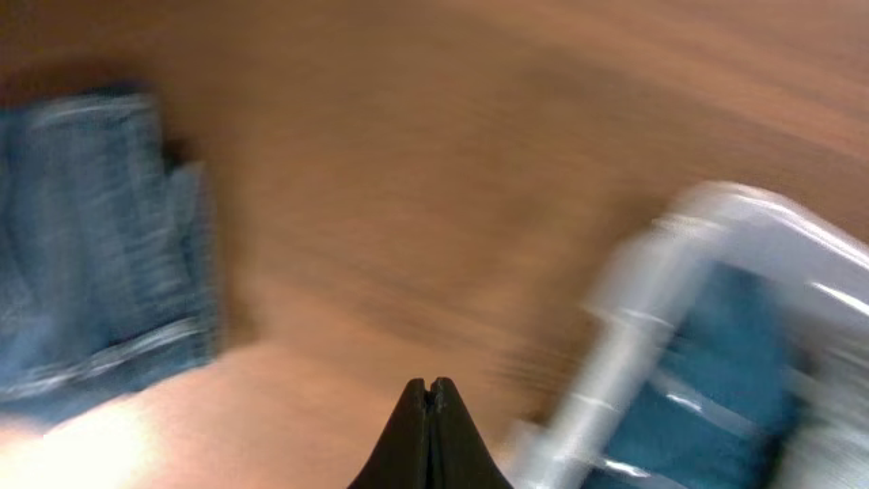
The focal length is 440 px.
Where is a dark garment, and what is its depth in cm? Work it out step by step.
Pixel: (110, 304)
Edge pixels: (108, 90), (108, 398)
Span in the image = 398 - 90 = 308 px
Physical span ≈ 24.0 cm
Depth = focal length · physical span / span in the image = 440 · 24.0 / 308 = 34.3 cm
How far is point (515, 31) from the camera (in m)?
0.388
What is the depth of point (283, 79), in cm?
38.8
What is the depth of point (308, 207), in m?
0.378
